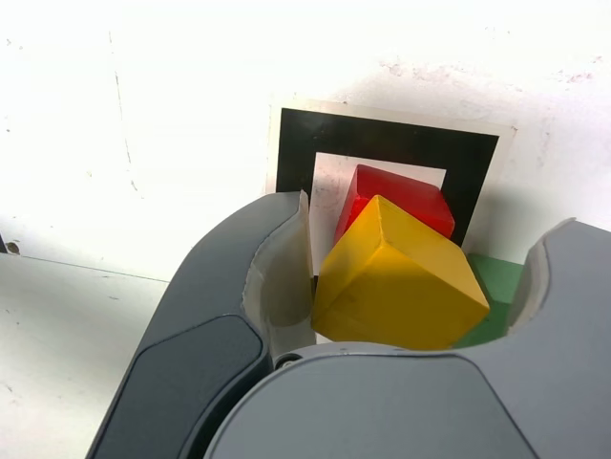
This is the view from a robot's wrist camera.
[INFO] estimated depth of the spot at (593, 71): 14.7 centimeters
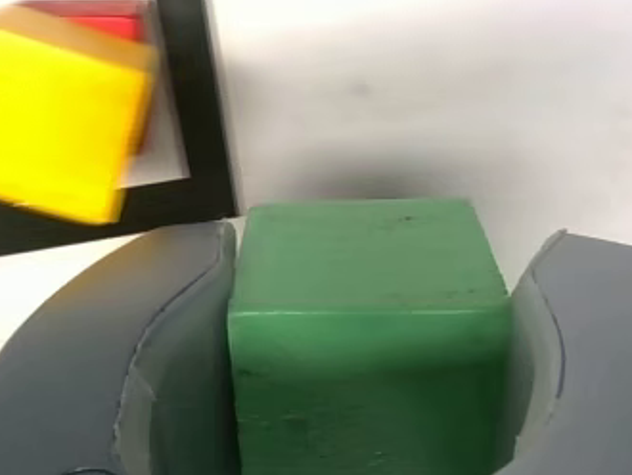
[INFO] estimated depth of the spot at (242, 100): 25.9 centimeters
